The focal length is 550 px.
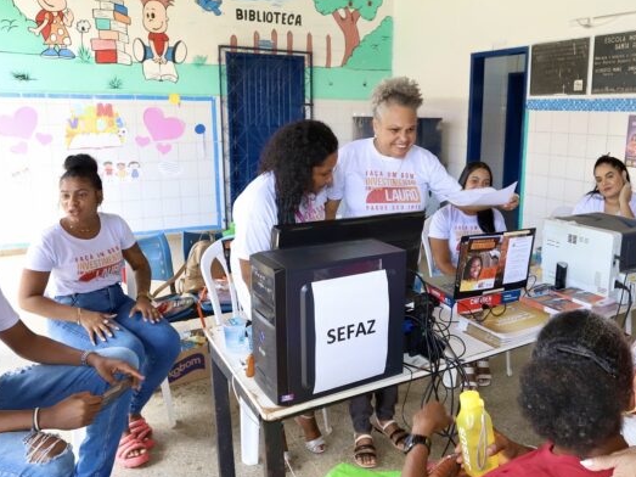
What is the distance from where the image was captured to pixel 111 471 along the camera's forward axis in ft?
7.37

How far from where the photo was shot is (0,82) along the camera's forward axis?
5373 millimetres

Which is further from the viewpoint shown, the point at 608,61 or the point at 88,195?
the point at 608,61

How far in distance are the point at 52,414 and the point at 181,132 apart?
4.65 metres

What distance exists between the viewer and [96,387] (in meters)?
2.11

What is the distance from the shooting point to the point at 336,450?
2504 mm

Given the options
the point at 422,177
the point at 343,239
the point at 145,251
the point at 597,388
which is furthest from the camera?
the point at 145,251

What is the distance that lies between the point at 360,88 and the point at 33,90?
3353 mm

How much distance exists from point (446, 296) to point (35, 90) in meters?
4.92

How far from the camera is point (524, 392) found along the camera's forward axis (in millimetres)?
1001

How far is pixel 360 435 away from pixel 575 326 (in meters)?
1.63

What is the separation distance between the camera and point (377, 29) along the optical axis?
6523mm

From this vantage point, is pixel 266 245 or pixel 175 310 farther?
pixel 175 310

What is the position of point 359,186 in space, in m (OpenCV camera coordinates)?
(0.20, -0.24, 2.47)

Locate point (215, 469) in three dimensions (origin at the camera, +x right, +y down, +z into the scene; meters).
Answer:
(-0.42, 0.99, 2.46)

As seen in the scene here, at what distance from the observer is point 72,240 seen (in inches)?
100

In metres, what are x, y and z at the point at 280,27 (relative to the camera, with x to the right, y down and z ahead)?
(-0.40, -2.35, 6.11)

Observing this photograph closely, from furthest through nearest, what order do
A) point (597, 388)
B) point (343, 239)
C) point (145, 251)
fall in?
point (145, 251)
point (343, 239)
point (597, 388)

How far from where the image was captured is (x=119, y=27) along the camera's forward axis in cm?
558

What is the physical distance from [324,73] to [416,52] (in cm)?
111

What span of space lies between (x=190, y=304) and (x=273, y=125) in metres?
3.75

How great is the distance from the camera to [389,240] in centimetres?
175

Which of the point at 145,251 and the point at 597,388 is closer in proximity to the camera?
the point at 597,388
